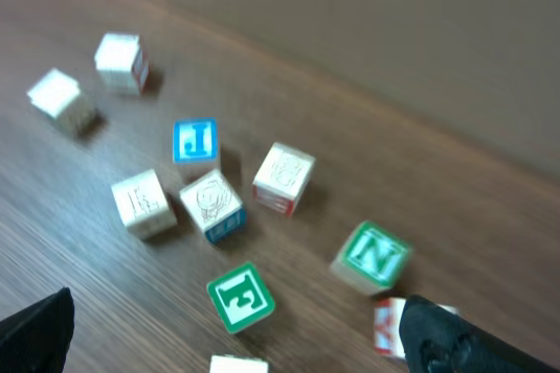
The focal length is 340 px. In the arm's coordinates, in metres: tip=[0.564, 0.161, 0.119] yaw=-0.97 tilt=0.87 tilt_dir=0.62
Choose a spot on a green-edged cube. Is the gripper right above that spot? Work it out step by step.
Green-edged cube: at (242, 298)
Going straight down, the gripper lands at: (240, 329)
Gap right in the picture ≈ 0.001 m
Gap up in the picture ≈ 0.016 m
Picture right, in the arm's axes = (cos(yaw), sin(yaw)) = (cos(-0.97), sin(-0.97)) = (0.565, -0.825)
Picture up, in the arm's axes = (-sin(yaw), cos(yaw)) = (0.825, 0.565)
Move = gap right * picture right + gap up * picture up = 0.001 * (0.565, -0.825) + 0.016 * (0.825, 0.565) = (0.014, 0.008) m
Goal = tip + move = (0.564, 0.161) + (0.014, 0.008) = (0.578, 0.169) m
Length of the move = sqrt(0.014^2 + 0.008^2) = 0.016 m
Lined up (within 0.02 m)? 0.016 < 0.02, so yes
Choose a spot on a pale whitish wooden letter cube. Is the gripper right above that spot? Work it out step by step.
Pale whitish wooden letter cube: at (147, 214)
Going straight down, the gripper lands at: (240, 329)
Gap right in the picture ≈ -0.059 m
Gap up in the picture ≈ 0.067 m
Picture right, in the arm's axes = (cos(yaw), sin(yaw)) = (cos(-0.97), sin(-0.97)) = (0.565, -0.825)
Picture up, in the arm's axes = (-sin(yaw), cos(yaw)) = (0.825, 0.565)
Move = gap right * picture right + gap up * picture up = -0.059 * (0.565, -0.825) + 0.067 * (0.825, 0.565) = (0.022, 0.087) m
Goal = tip + move = (0.564, 0.161) + (0.022, 0.087) = (0.586, 0.248) m
Length of the move = sqrt(0.022^2 + 0.087^2) = 0.090 m
Lined up (within 0.02 m)? 0.090 >= 0.02, so no
